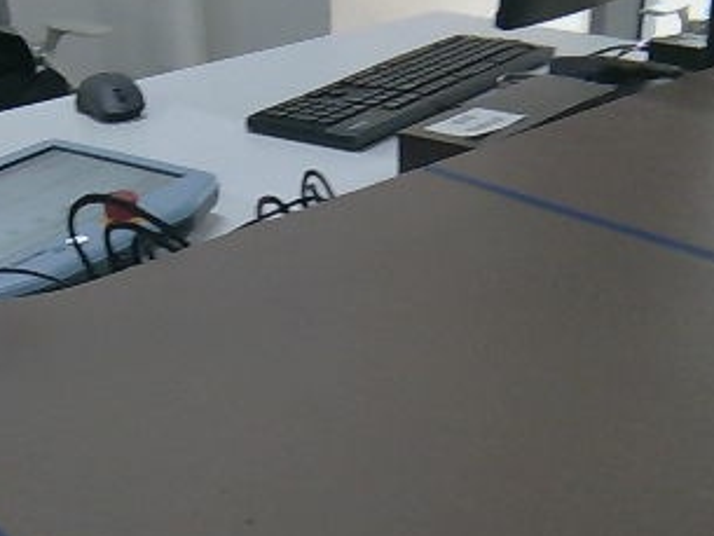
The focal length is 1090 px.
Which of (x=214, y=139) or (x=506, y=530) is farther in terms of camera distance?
(x=214, y=139)

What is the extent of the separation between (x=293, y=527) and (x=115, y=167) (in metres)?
0.62

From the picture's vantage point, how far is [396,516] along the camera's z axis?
37.8 cm

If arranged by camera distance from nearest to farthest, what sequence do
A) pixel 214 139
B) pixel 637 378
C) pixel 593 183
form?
pixel 637 378
pixel 593 183
pixel 214 139

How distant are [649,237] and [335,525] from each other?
12.10 inches

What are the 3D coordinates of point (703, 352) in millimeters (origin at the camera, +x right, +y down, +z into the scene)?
(150, 38, 491)

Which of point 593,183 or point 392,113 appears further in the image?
point 392,113

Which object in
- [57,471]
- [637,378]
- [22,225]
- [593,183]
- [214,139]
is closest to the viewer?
[57,471]

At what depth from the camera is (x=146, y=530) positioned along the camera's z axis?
1.207 feet

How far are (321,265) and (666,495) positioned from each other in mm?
237

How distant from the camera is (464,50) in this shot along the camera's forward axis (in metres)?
1.33

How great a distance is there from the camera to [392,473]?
402 millimetres

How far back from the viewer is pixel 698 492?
39.5 centimetres

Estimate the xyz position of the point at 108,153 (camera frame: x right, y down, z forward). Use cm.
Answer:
(-21.7, -10.1, 95.1)

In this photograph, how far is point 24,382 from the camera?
0.46m

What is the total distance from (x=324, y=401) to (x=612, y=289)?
177 millimetres

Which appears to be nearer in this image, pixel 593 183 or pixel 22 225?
pixel 593 183

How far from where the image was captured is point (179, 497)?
38.6 centimetres

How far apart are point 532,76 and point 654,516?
0.76m

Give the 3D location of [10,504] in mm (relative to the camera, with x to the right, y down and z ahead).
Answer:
(-126, 85, 379)

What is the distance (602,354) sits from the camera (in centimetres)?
48.8

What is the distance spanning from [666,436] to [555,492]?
6.1 centimetres

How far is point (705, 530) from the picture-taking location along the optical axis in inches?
14.75
